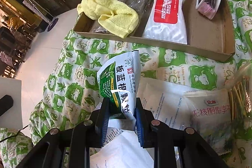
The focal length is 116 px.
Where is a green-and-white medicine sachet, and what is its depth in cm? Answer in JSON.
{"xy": [121, 81], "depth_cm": 11.2}
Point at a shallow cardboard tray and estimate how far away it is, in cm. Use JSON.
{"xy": [209, 38], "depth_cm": 14.2}
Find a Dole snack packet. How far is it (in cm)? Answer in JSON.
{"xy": [210, 109], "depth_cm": 9.9}
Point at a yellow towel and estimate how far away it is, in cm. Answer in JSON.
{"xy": [111, 14], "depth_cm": 18.2}
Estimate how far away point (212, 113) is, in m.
0.10
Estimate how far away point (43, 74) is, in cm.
132.1
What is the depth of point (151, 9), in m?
0.19
